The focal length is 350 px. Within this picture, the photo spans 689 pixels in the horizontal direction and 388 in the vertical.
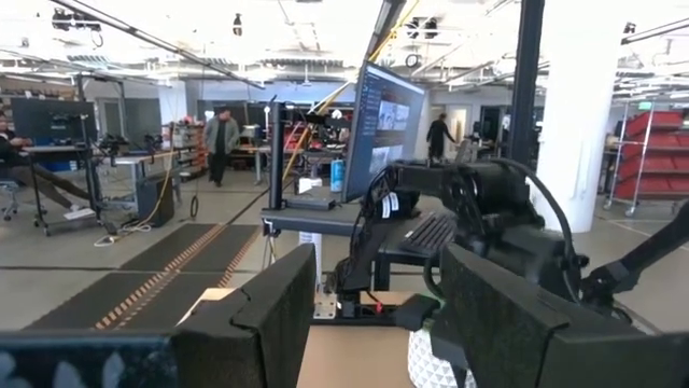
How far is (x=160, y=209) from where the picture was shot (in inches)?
176.92

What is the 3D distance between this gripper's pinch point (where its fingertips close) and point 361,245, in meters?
0.608

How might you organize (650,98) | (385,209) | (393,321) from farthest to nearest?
(650,98) > (393,321) > (385,209)

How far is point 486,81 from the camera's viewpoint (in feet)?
18.741

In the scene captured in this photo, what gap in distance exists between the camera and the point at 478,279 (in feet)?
0.263

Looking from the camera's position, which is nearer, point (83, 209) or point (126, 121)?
point (83, 209)

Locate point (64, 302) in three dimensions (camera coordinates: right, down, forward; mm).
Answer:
(-2111, 781, 2565)

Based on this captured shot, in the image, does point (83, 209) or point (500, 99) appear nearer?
point (83, 209)

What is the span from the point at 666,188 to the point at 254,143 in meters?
6.590

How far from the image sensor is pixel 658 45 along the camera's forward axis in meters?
5.087

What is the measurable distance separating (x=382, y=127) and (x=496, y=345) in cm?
116.8

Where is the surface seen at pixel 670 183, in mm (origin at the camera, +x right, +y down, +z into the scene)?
(4747, -200, 5076)

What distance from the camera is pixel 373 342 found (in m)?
0.767

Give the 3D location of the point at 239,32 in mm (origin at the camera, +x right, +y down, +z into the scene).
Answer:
(-1692, -2572, 5424)

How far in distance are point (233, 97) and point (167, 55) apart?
1170 millimetres

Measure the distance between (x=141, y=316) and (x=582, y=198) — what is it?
4566 mm

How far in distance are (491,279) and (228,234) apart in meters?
4.348

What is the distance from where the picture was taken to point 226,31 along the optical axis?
5.516m

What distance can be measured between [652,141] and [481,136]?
2.331 m

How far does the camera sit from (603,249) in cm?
386.6

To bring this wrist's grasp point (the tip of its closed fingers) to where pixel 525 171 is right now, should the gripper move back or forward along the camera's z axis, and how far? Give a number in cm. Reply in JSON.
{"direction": "forward", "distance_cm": 26.3}

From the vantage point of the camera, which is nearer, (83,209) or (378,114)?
(378,114)

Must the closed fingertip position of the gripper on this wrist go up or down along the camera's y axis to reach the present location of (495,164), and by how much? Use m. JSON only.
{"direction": "up", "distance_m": 0.055}

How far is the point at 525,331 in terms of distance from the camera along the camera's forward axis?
0.063 meters

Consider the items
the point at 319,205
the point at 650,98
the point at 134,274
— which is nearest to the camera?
the point at 319,205

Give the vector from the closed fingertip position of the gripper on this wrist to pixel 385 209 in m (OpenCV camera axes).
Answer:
(0.055, 0.002, 0.486)

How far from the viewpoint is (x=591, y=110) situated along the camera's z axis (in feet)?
12.590
